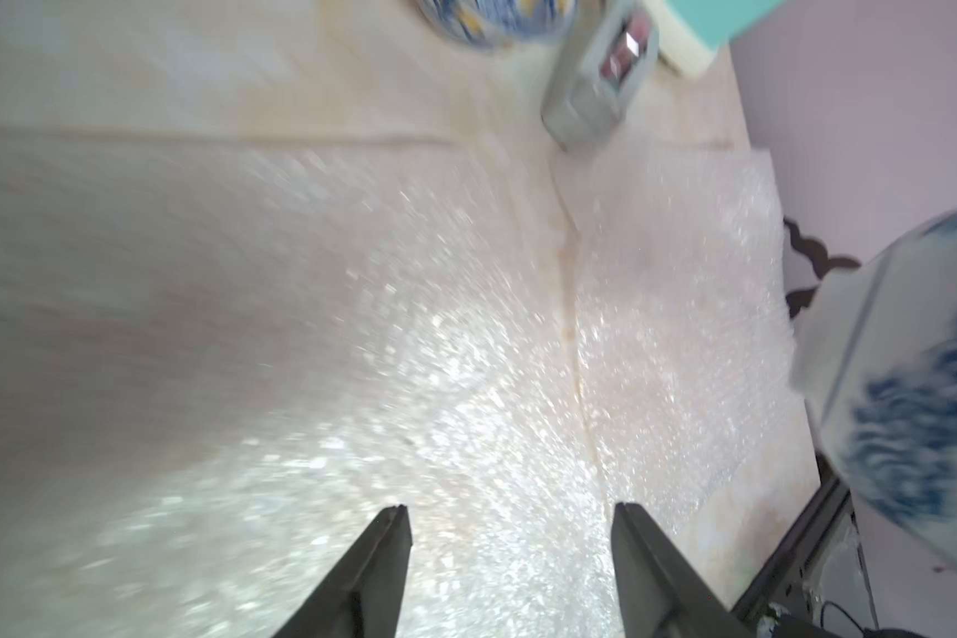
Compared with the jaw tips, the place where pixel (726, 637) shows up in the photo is lower.
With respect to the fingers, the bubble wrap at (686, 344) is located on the right.
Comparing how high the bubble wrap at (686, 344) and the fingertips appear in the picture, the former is higher.
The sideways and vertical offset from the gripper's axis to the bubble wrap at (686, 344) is 16.8 cm right and 8.4 cm down.
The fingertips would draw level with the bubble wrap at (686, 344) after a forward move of 23.5 cm.
